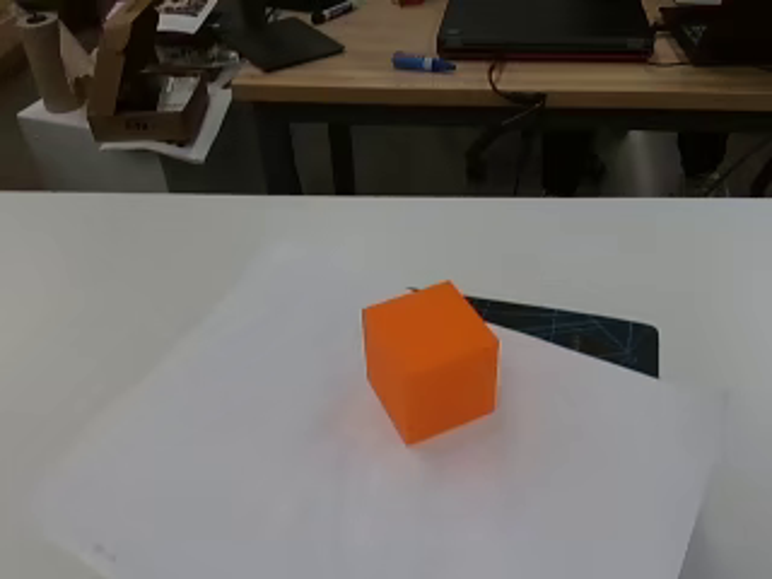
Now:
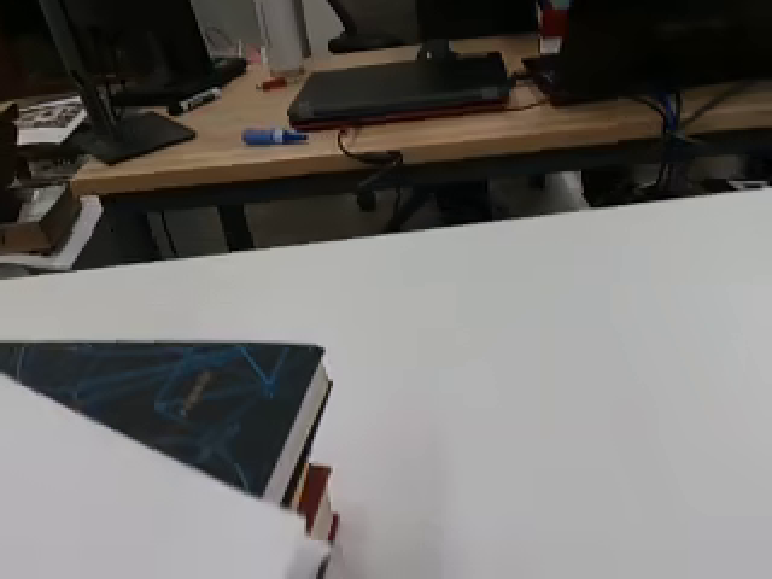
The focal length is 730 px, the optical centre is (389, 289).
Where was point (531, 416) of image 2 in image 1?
[741, 377]
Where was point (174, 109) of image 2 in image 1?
[317, 17]
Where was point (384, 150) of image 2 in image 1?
[531, 91]
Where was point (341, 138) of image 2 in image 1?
[492, 74]
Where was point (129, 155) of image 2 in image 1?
[283, 64]
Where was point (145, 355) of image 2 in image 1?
[522, 312]
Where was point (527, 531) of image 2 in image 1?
[747, 465]
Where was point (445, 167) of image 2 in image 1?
[584, 113]
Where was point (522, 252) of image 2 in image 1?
[714, 230]
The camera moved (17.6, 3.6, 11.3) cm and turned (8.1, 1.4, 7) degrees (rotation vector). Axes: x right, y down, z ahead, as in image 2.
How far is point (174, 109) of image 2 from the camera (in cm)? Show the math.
Same point in image 1: (317, 17)
Lens distortion: small
With the camera's turn undone = (317, 17) rotated by (-8.1, -1.4, -7) degrees = (277, 140)
Parallax in x = 277 − 174 = 103 px
Pixels from centre = 277 − 389 = -112 px
Depth = (focal length × move right − pixels from centre × move ahead) / parallax = (730 × 17.6 − (-112) × 11.3) / 103 = (12848 − (-1265.6)) / 103 = 14113.6 / 103 = 137.0 cm
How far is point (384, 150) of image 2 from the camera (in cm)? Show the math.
Same point in image 1: (531, 91)
Lens distortion: small
With the camera's turn undone = (531, 91) rotated by (-8.1, -1.4, -7) degrees = (491, 185)
Parallax in x = 491 − 384 = 107 px
Pixels from centre = 491 − 389 = 102 px
Depth = (focal length × move right − pixels from centre × move ahead) / parallax = (730 × 17.6 − 102 × 11.3) / 107 = (12848 − 1152.6) / 107 = 11695.4 / 107 = 109.3 cm
